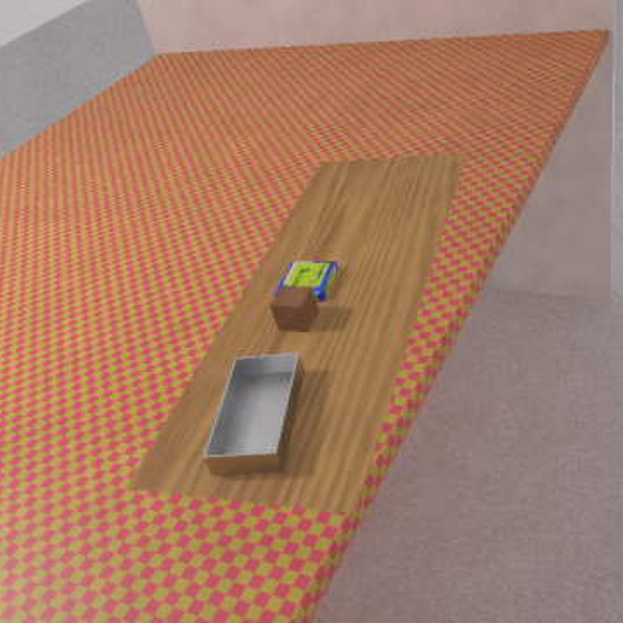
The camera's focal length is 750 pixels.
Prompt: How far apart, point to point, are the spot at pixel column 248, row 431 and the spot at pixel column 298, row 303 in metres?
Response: 0.175

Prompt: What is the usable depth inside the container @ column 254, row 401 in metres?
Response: 0.026

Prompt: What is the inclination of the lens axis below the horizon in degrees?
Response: 36

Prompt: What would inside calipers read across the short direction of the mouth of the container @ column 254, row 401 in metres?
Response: 0.072

